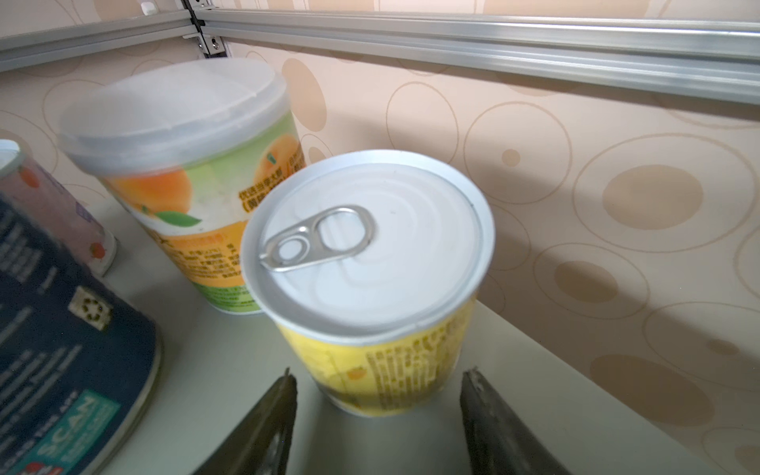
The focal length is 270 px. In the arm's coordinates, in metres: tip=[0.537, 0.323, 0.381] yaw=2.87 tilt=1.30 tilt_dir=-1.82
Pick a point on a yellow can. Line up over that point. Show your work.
Yellow can: at (370, 288)
Spot straight below the gripper: (377, 386)
Offset right in the image: about 0.002 m
Offset up in the image: about 0.006 m
Image right, in the arm's axes = (cos(yaw), sin(yaw)) = (cos(2.87), sin(2.87)) = (-0.963, 0.268)
Image up, in the arm's axes = (-sin(yaw), cos(yaw)) = (-0.268, -0.963)
Move = offset right * image right + offset up * image up = 0.002 * (-0.963, 0.268) + 0.006 * (-0.268, -0.963) = (-0.004, -0.005) m
Target = tip + move = (0.537, 0.323) + (-0.004, -0.005) = (0.533, 0.318) m
Length of the move = sqrt((-0.004)^2 + (-0.005)^2) = 0.006 m
Already lined up (within 0.02 m)? 0.006 < 0.02, so yes
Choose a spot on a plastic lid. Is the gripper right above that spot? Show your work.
Plastic lid: at (176, 123)
Spot straight below the gripper: (377, 386)
Offset right in the image: about -0.055 m
Offset up in the image: about 0.044 m
Image right, in the arm's axes = (cos(yaw), sin(yaw)) = (cos(2.87), sin(2.87)) = (-0.963, 0.268)
Image up, in the arm's axes = (-sin(yaw), cos(yaw)) = (-0.268, -0.963)
Move = offset right * image right + offset up * image up = -0.055 * (-0.963, 0.268) + 0.044 * (-0.268, -0.963) = (0.041, -0.057) m
Target = tip + move = (0.537, 0.323) + (0.041, -0.057) = (0.578, 0.266) m
Length of the move = sqrt(0.041^2 + (-0.057)^2) = 0.070 m
Lined up (within 0.02 m)? 0.070 >= 0.02, so no
